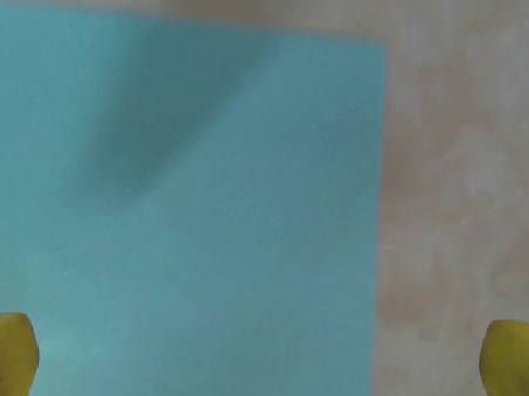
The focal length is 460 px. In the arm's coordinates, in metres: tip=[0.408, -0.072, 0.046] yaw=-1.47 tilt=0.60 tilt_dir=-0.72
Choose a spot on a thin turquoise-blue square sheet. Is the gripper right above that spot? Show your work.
Thin turquoise-blue square sheet: pixel (152, 186)
Spot straight below the gripper: (205, 295)
Error right in the picture ≈ -0.014 m
Error up in the picture ≈ 0.030 m
Picture right, in the arm's axes = (cos(yaw), sin(yaw)) = (cos(-1.47), sin(-1.47)) = (0.101, -0.995)
Picture up, in the arm's axes = (-sin(yaw), cos(yaw)) = (0.995, 0.101)
Move = error right × picture right + error up × picture up = -0.014 × (0.101, -0.995) + 0.030 × (0.995, 0.101) = (0.028, 0.017) m
Goal = tip + move = (0.408, -0.072) + (0.028, 0.017) = (0.436, -0.055) m
Length of the move = √(0.028² + 0.017²) = 0.033 m
Lined up (within 0.02 m)? 0.033 ≥ 0.02, so no
